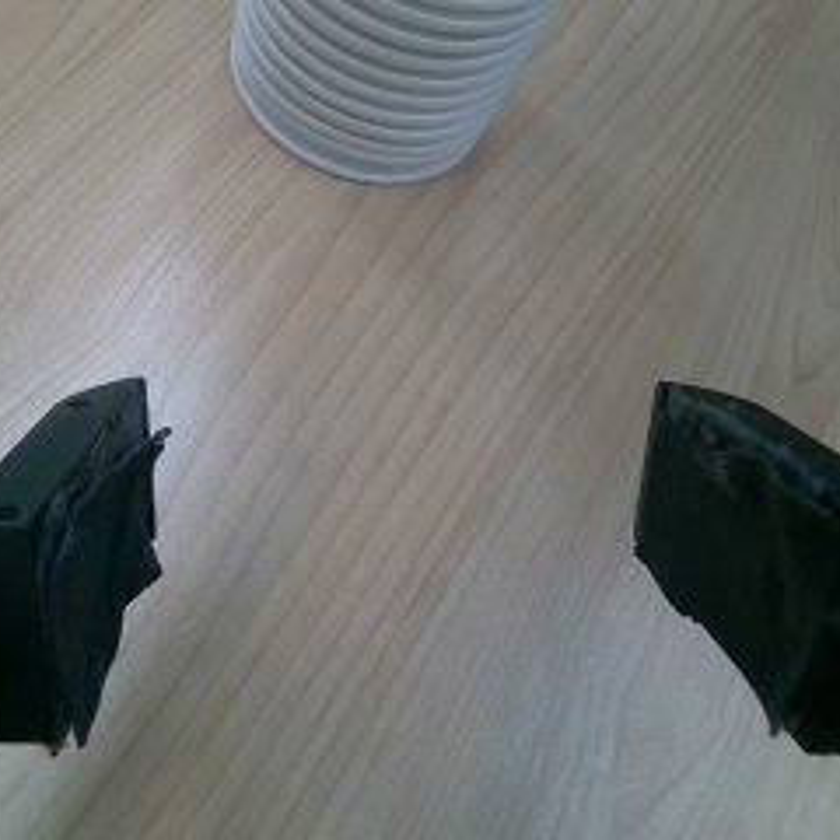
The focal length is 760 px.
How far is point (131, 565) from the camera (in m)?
0.086
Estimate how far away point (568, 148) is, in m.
0.217
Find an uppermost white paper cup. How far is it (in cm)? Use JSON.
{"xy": [376, 78], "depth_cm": 16.6}
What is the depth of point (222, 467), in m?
0.159
